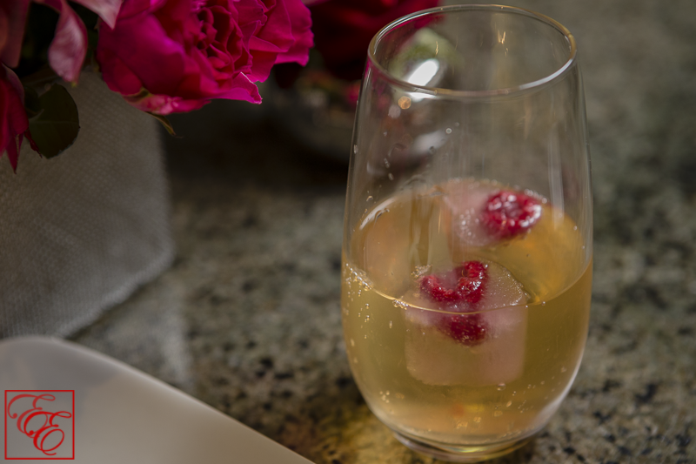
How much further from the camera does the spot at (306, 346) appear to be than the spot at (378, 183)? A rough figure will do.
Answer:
65 millimeters
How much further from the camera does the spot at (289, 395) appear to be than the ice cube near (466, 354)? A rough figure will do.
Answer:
67 millimeters
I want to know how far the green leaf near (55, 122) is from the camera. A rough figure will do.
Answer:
275 millimeters
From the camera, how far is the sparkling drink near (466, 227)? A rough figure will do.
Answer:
292 millimeters
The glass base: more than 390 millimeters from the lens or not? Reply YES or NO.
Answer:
NO
